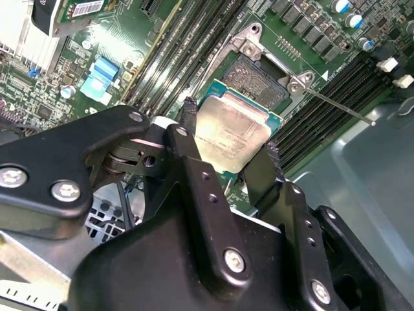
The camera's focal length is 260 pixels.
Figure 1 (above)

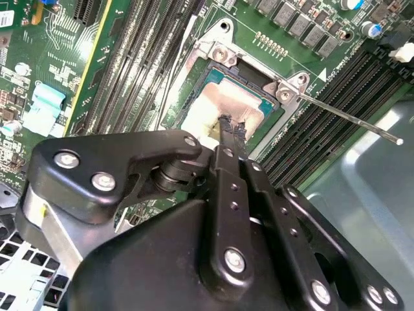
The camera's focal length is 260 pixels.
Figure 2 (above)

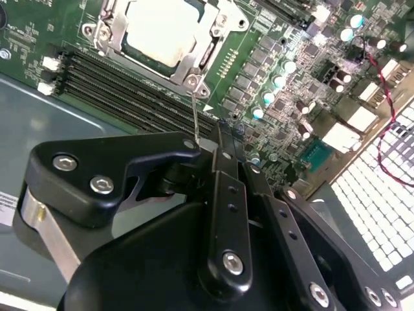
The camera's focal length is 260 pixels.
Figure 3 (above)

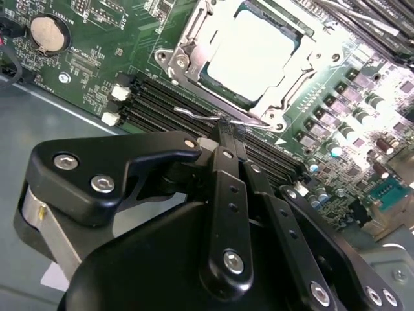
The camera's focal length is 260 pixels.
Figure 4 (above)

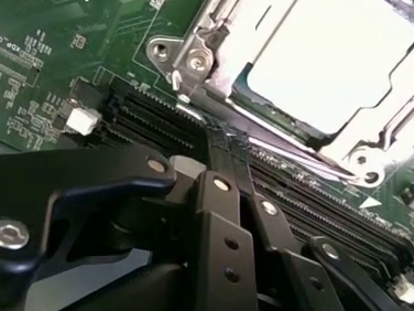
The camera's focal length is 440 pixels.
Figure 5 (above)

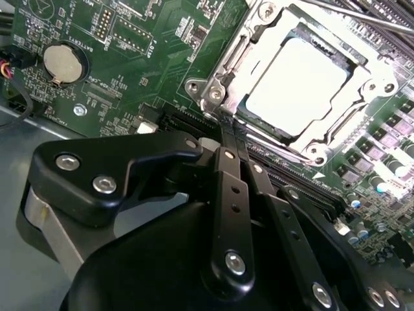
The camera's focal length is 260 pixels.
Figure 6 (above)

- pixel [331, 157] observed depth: 16.5 cm
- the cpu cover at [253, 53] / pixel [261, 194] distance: 7.1 cm
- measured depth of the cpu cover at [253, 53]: 12.8 cm
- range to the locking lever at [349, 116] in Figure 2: 11.5 cm
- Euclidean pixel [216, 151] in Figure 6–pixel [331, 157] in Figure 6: 8.9 cm
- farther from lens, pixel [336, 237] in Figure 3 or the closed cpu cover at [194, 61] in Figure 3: the closed cpu cover at [194, 61] in Figure 3
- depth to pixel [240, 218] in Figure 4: 7.9 cm
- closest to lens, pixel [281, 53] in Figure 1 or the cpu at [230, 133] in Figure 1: the cpu at [230, 133] in Figure 1
